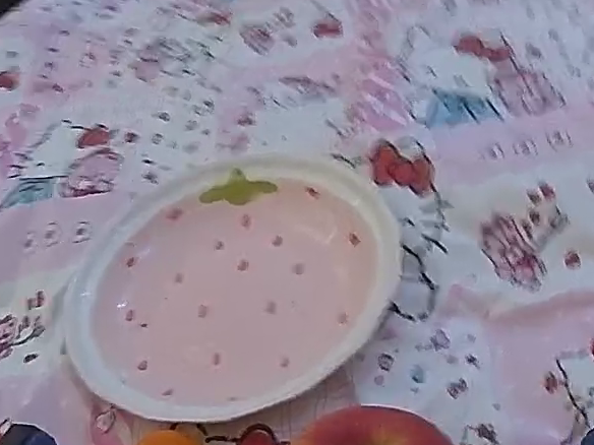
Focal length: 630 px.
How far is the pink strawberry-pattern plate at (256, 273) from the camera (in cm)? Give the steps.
True span ≈ 19.8 cm
Edges: (89, 387), (377, 194)
Apparent span = √((377 - 89)² + (387 - 194)²) = 347 px
Depth = focal length × true span / apparent span = 630 × 19.8 / 347 = 35.9 cm
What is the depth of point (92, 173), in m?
0.451
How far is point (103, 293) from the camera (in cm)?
37.5
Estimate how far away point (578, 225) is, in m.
0.330
